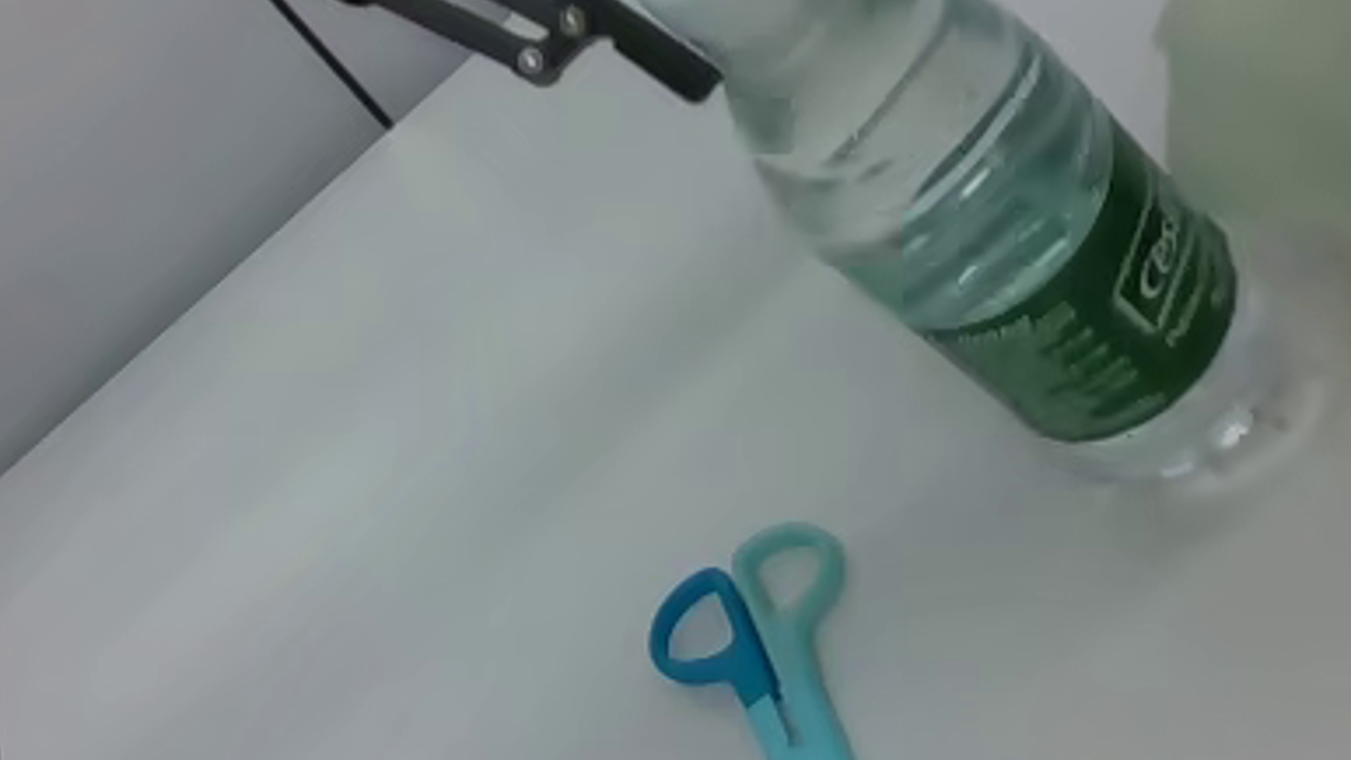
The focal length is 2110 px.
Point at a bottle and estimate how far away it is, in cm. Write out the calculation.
Location: (925, 141)
Edge pixels: (866, 293), (1055, 59)
Apparent span = √((1055 - 866)² + (293 - 59)²) = 301 px
Real span ≈ 5.7 cm
Depth = focal length × real span / apparent span = 2110 × 5.7 / 301 = 40.0 cm
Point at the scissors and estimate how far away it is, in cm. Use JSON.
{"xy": [768, 660], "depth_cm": 49.1}
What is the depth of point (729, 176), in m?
0.672
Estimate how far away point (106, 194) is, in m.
0.839
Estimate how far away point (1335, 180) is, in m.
0.449
